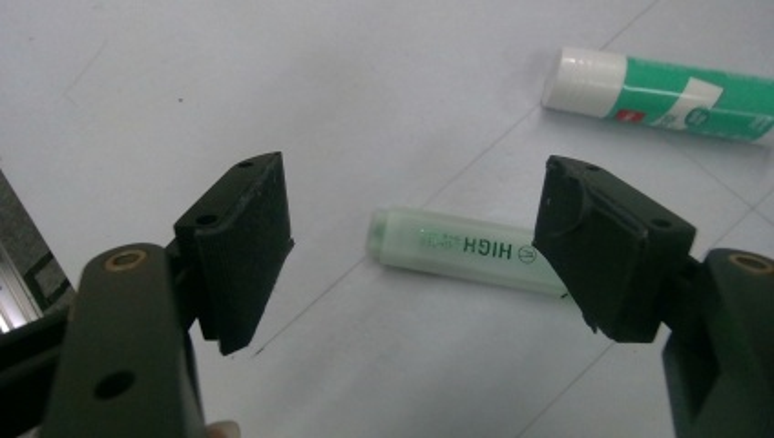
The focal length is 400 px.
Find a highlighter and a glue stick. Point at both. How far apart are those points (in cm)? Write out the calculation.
Highlighter: pixel (457, 250), depth ≈ 15.8 cm
Glue stick: pixel (667, 90), depth ≈ 15.3 cm
Difference in the image plane ≈ 10.2 cm
Depth difference = 15.8 - 15.3 = 0.5 cm
Total distance = √(difference in the image plane² + depth difference²) = √(10.2² + 0.5²) = 10.2 cm
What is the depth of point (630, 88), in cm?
15.5
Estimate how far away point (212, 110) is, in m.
0.20
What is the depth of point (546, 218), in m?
0.11
